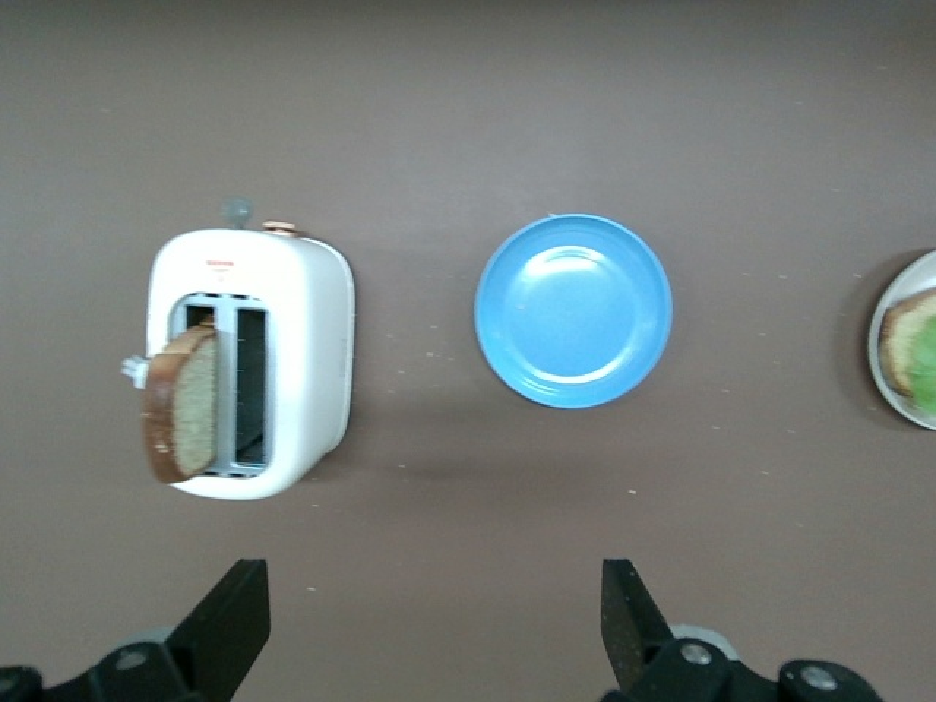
Estimate the distance from the fingertips to the slice at pixel (180, 394). Give it in millimeters. roughly 304 mm
